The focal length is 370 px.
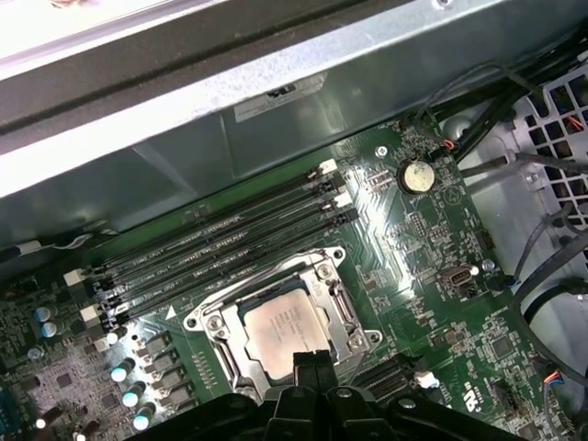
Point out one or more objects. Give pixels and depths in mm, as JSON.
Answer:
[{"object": "cpu", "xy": [286, 325], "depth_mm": 207}]

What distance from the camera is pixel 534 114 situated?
23.7 centimetres

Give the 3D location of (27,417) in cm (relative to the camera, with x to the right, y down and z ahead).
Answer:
(-14.3, 10.4, 19.5)

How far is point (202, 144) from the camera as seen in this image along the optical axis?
12.2 cm

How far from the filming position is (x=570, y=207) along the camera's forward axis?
24.1 centimetres

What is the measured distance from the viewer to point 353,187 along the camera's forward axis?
224 millimetres

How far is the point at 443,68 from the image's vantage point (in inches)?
6.56

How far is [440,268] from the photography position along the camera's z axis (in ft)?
0.753

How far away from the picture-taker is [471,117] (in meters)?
0.254

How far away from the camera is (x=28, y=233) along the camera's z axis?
146 mm

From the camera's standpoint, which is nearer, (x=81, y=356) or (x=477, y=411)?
(x=81, y=356)

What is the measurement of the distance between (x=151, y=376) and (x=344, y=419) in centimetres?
14.5

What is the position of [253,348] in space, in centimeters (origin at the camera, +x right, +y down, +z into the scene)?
(-2.2, 7.0, 20.6)

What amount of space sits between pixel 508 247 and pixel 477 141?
7.6 centimetres

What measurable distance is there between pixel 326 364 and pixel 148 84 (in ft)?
0.377

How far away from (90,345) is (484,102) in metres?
0.297

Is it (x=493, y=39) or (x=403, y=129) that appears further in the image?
(x=403, y=129)
